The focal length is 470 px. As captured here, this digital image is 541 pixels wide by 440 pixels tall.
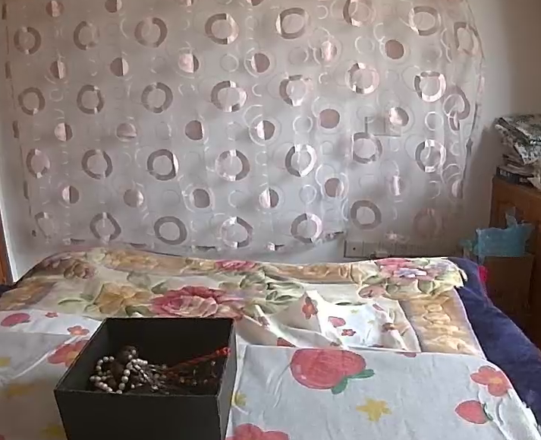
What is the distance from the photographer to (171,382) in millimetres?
362

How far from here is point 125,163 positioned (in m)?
2.155

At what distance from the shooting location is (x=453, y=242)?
220.1cm

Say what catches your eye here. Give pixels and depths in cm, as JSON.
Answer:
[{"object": "beads", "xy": [121, 374], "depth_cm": 36.5}]

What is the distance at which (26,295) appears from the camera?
118.3cm

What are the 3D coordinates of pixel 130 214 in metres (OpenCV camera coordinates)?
(-0.673, -0.037, 2.213)

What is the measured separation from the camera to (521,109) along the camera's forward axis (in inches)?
81.40

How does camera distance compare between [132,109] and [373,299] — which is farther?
[132,109]

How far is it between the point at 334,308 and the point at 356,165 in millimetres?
1115

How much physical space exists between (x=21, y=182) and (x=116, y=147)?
21.86 inches

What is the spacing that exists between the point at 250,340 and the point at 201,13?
1.592m

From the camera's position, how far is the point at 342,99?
2.084 metres

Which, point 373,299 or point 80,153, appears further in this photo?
point 80,153

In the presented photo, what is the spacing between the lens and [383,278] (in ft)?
4.483

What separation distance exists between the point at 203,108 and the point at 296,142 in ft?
1.461

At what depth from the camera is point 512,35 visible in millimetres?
1981

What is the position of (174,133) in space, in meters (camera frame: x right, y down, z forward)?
(-0.430, -0.411, 2.129)

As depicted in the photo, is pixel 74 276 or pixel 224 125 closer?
pixel 74 276
